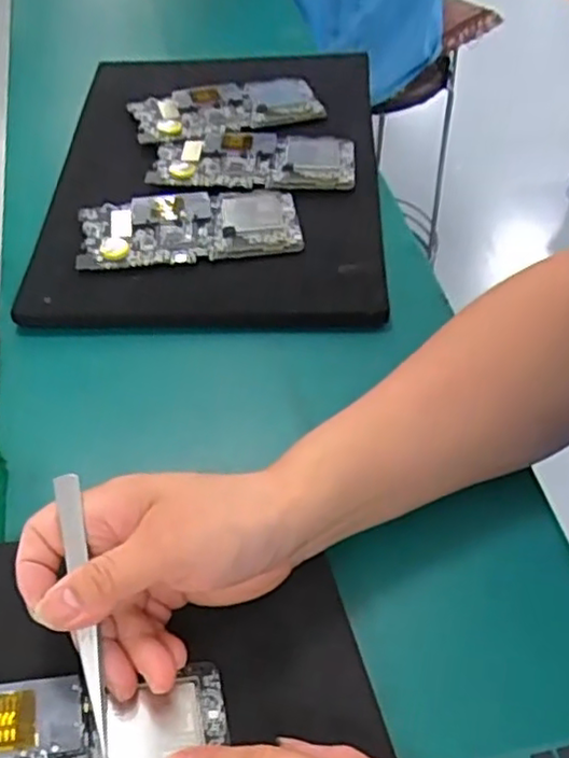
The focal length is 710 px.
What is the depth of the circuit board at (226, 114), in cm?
59.0
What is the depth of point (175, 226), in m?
0.50
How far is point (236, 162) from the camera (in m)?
0.55
